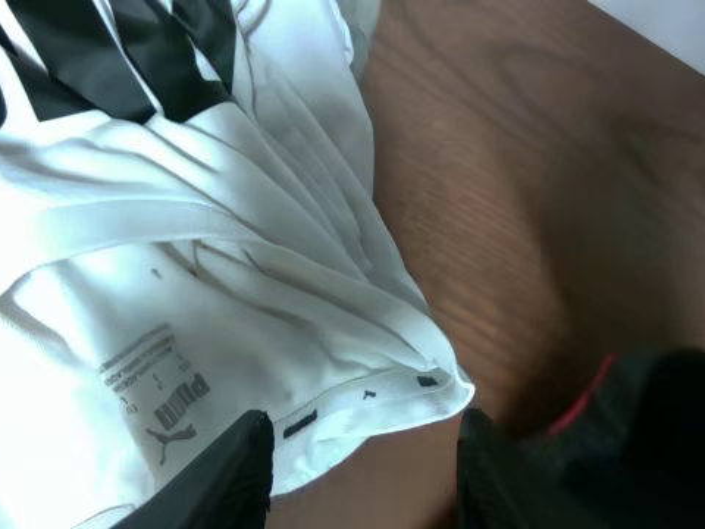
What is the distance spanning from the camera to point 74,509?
12.6 centimetres

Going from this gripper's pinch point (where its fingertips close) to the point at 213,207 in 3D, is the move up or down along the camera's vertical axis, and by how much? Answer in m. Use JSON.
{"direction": "up", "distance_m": 0.050}

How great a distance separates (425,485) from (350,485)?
0.042m

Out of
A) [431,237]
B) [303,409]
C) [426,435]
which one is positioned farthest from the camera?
[431,237]

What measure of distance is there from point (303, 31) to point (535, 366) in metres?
0.227

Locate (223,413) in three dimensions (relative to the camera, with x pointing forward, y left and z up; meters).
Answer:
(0.139, 0.037, -0.043)

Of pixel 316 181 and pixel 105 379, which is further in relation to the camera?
pixel 316 181

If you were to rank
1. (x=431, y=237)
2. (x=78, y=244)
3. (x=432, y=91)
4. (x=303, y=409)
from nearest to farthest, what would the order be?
1. (x=78, y=244)
2. (x=303, y=409)
3. (x=431, y=237)
4. (x=432, y=91)

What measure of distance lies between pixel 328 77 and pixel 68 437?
0.507 feet

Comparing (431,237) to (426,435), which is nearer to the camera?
(426,435)

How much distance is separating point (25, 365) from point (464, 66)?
0.310 m

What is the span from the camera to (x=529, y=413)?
11.12 inches

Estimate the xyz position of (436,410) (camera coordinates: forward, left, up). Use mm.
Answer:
(172, -30, -53)

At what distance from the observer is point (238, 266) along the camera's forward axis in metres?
0.139

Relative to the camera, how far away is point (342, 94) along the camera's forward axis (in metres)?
0.197

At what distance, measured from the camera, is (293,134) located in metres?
0.176

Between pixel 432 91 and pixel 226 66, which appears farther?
pixel 432 91

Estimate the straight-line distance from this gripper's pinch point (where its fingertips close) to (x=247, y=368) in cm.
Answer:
5.8

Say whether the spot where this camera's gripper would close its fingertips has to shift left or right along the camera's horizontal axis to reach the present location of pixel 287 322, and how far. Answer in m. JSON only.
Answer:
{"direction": "left", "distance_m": 0.020}

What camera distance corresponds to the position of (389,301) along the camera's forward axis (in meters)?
0.168

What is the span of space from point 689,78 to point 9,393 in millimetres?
510

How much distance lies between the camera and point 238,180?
0.467 feet

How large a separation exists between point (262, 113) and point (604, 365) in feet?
0.872

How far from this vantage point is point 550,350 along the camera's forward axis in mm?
297

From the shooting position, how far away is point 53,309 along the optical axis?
11.8cm

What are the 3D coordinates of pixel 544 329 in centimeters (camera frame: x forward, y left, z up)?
(29.9, -12.1, -4.1)

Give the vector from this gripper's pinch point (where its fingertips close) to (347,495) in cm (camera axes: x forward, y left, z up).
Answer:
(14.4, 0.2, -8.3)
